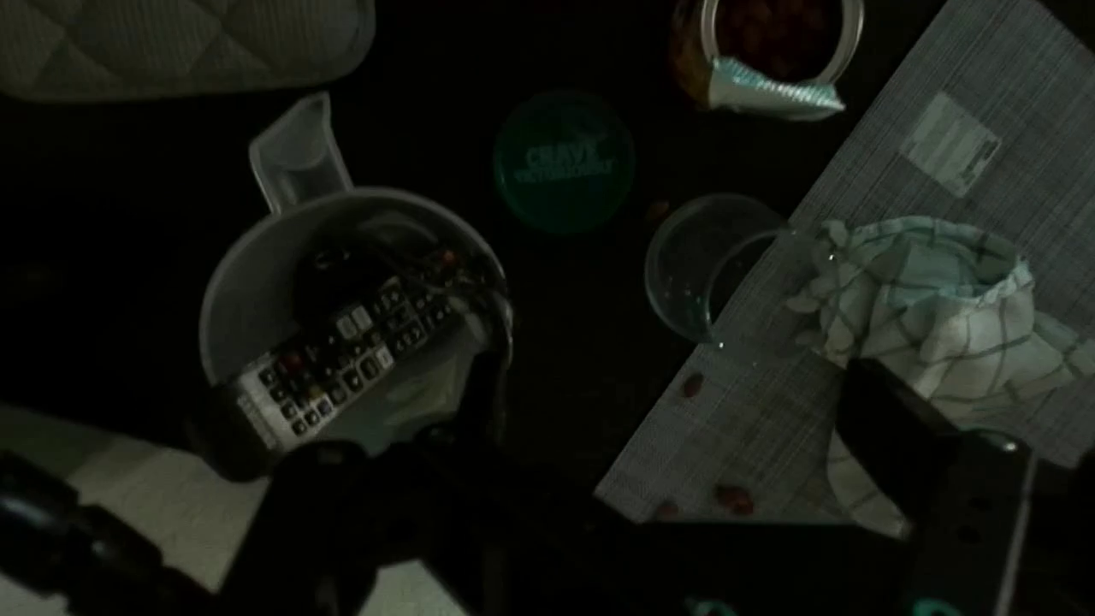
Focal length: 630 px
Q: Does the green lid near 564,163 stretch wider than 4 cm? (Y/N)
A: Y
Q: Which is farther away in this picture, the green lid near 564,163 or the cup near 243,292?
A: green lid
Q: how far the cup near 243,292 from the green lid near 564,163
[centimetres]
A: 19.0
